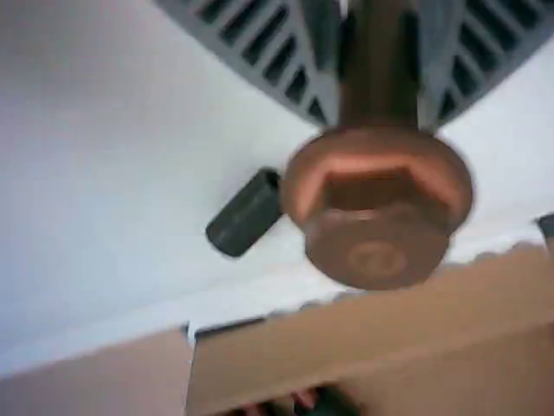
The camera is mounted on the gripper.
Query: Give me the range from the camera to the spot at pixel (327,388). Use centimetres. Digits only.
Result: 25.5
